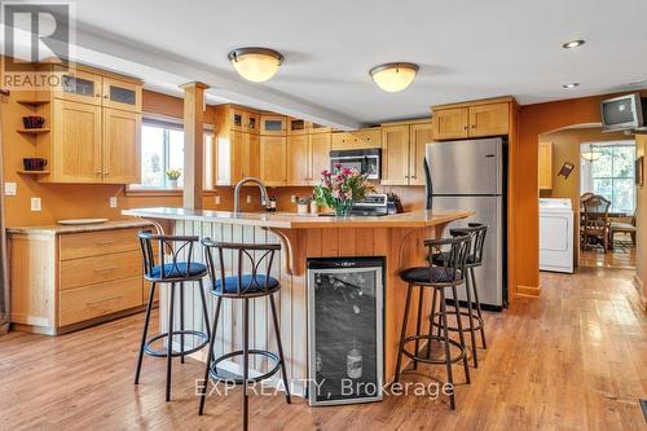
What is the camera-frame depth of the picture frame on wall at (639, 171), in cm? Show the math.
Opposite edges: (639, 156), (639, 186)
Real size across the line of sight ≈ 36.0 cm
Apparent size = 186 - 156 = 30 px
Focal length ≈ 400 px
Depth = focal length * real size / apparent size = 400 * 36.0 / 30 = 480.0 cm
